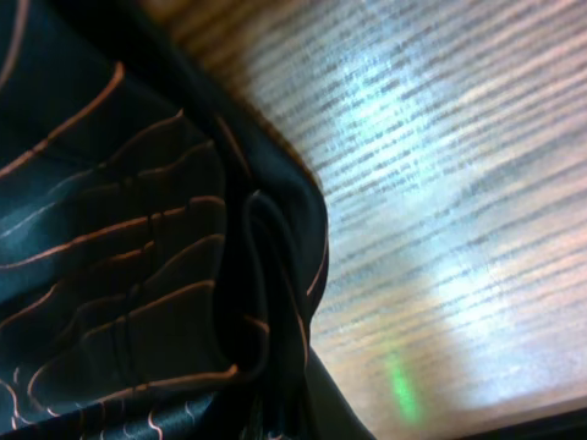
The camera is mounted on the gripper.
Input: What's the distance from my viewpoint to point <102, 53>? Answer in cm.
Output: 6.2 cm.
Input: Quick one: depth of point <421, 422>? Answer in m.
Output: 0.203 m.
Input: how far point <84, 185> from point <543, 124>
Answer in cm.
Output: 9.1 cm.
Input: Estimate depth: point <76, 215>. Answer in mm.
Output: 84 mm.
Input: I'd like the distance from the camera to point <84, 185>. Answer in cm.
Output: 7.9 cm.
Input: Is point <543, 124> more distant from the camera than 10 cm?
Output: No.
